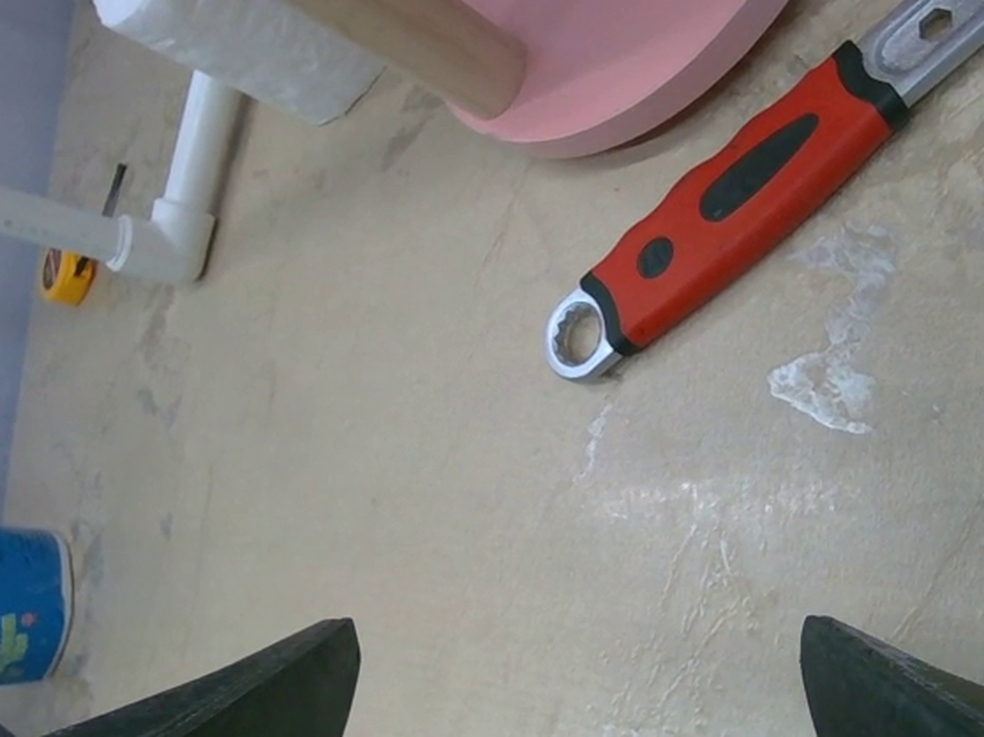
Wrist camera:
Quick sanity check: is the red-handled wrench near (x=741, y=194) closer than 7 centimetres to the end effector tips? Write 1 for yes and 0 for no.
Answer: 0
